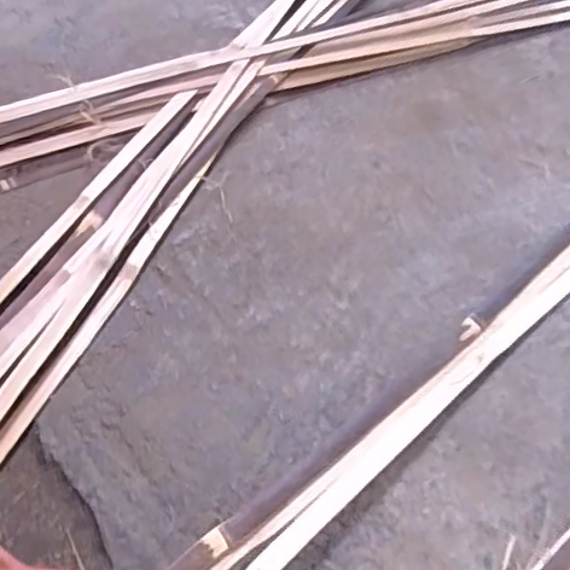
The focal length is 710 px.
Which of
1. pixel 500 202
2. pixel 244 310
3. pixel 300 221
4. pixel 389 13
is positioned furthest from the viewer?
pixel 389 13

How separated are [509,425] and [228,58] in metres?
0.594

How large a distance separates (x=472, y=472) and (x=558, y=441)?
0.326 ft

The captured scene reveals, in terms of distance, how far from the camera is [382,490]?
0.714m

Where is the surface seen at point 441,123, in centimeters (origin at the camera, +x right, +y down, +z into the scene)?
(22.2, -23.8, 107.7)

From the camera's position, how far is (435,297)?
875 millimetres

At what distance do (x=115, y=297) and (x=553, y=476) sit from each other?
453mm

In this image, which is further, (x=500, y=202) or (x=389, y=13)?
(x=389, y=13)

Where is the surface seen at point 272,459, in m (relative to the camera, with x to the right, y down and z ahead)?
(-0.017, 0.161, 0.715)

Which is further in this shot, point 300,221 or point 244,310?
point 300,221

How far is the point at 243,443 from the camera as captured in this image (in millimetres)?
717

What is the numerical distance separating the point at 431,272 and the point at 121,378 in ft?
1.281

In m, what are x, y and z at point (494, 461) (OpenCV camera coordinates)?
(0.192, 0.163, 0.768)

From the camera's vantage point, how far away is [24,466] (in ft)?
2.146

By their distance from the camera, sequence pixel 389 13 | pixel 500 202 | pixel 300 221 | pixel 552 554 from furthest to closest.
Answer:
pixel 389 13
pixel 500 202
pixel 300 221
pixel 552 554

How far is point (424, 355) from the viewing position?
81.3cm

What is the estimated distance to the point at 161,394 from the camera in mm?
725

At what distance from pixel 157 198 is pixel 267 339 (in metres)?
0.213

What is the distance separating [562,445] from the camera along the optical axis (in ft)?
2.599

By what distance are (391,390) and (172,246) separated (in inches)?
11.20

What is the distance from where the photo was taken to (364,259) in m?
0.885

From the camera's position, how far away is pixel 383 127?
3.422 ft

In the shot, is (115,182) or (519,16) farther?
(519,16)
